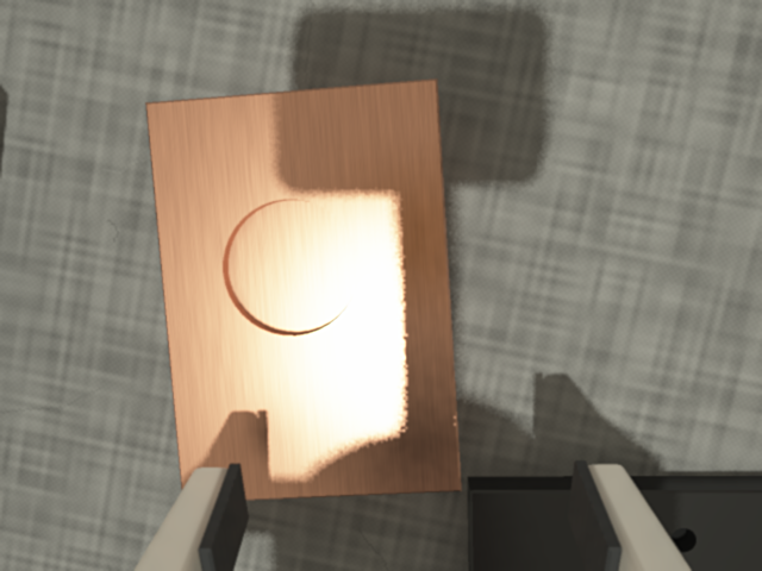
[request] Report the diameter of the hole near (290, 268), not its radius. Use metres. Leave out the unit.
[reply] 0.031
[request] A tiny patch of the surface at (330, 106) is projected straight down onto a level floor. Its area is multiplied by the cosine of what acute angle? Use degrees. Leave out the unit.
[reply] 0
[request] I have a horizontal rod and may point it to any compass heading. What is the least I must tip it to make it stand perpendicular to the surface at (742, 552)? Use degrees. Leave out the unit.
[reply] 90
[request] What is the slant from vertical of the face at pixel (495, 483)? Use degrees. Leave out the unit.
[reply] 0
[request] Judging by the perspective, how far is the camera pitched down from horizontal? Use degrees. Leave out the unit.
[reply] 84
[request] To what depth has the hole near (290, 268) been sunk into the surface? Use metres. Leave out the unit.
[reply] 0.004
